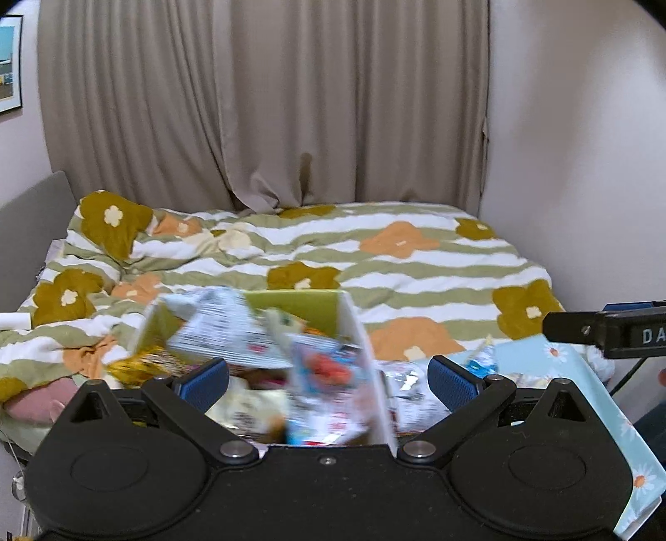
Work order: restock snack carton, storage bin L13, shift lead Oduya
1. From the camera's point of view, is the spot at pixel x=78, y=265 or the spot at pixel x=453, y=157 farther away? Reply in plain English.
Between the spot at pixel x=453, y=157 and the spot at pixel x=78, y=265, the greater distance from the camera belongs to the spot at pixel x=453, y=157.
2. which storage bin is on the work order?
Bin L13
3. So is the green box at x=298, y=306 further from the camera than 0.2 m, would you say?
yes
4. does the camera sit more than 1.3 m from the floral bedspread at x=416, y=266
no
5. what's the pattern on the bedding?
Wavy green and white stripes with large flowers
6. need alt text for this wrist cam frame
A black gripper with blue pads in front of an open box of packaged items, with a bed and closed curtains behind.
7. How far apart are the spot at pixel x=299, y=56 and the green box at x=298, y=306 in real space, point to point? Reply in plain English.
Going straight from the spot at pixel x=299, y=56 to the green box at x=298, y=306 covers 1.107 m.
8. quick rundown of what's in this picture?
A bedroom seen past a black two-fingered gripper, with an open box full of wrapped packets in front of a bed and drawn curtains.
